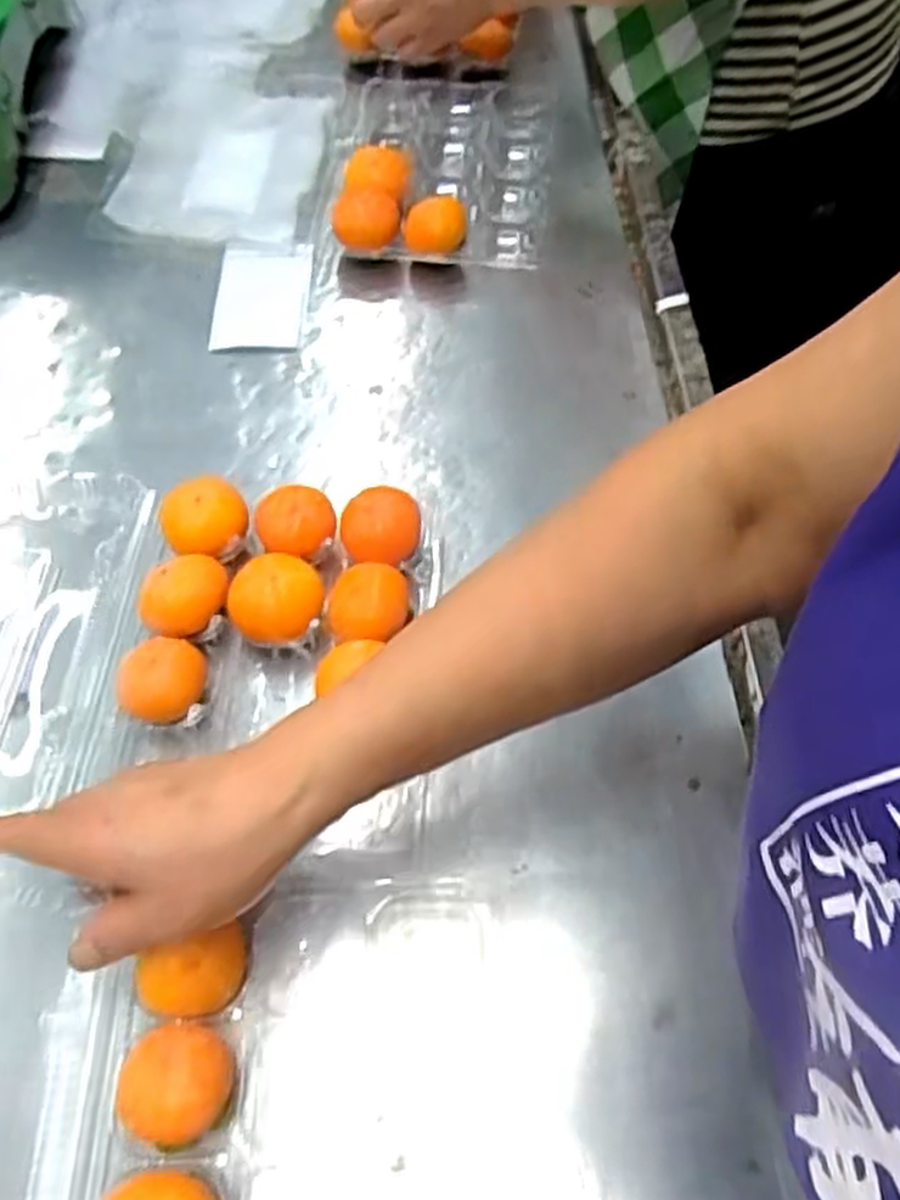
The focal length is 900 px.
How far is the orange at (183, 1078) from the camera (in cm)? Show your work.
Endpoints: (175, 1022), (175, 1149)
Physical size ~ 5.4 cm
Size in pixels = 1149 - 1022 = 127 px
Depth = focal length * physical size / size in pixels = 900 * 5.4 / 127 = 38.3 cm
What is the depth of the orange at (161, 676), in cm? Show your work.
Endpoints: (115, 682), (207, 682)
Physical size ~ 4.9 cm
Size in pixels = 207 - 115 = 92 px
Depth = focal length * physical size / size in pixels = 900 * 4.9 / 92 = 47.9 cm
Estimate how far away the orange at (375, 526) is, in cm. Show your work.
Endpoints: (339, 526), (421, 526)
Physical size ~ 4.9 cm
Size in pixels = 421 - 339 = 82 px
Depth = focal length * physical size / size in pixels = 900 * 4.9 / 82 = 53.8 cm
